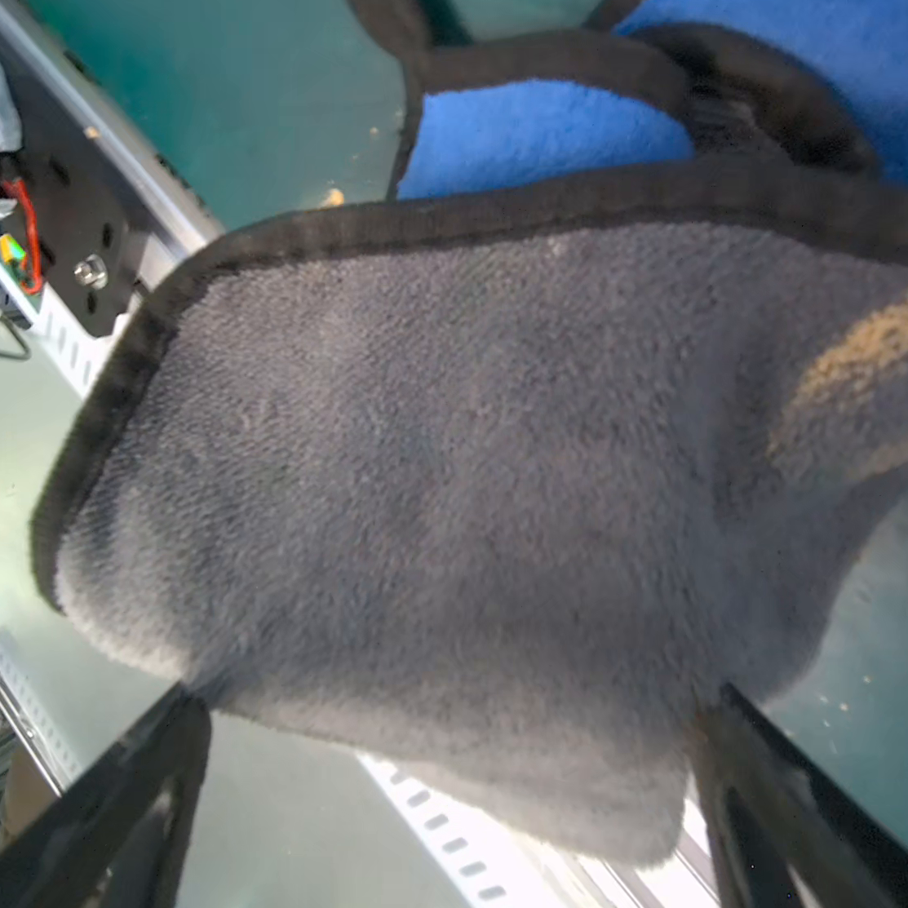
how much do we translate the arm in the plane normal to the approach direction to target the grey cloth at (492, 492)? 0.009 meters right and 0.033 meters up
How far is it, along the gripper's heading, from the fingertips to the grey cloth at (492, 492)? 0.018 meters
